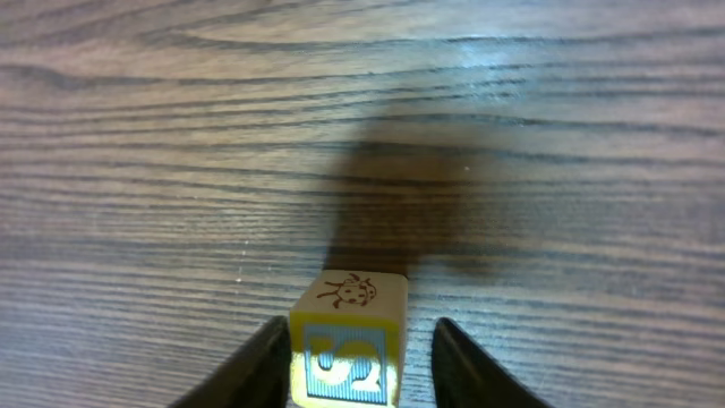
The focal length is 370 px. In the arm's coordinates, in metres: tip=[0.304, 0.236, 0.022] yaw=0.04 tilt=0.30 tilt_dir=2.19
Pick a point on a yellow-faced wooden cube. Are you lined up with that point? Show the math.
Yellow-faced wooden cube: at (348, 312)
Spot straight below the gripper: (358, 337)
Gap right in the picture ≈ -0.003 m
Gap up in the picture ≈ 0.006 m
Picture right, in the arm's axes = (cos(yaw), sin(yaw)) = (cos(0.04), sin(0.04)) = (0.999, 0.040)
Picture up, in the arm's axes = (-sin(yaw), cos(yaw)) = (-0.040, 0.999)
Move = gap right × picture right + gap up × picture up = -0.003 × (0.999, 0.040) + 0.006 × (-0.040, 0.999) = (-0.003, 0.006) m
Goal = tip + move = (0.304, 0.236) + (-0.003, 0.006) = (0.301, 0.242) m
Length of the move = √((-0.003)² + 0.006²) = 0.007 m
Lined up (within 0.02 m)? 0.007 < 0.02, so yes
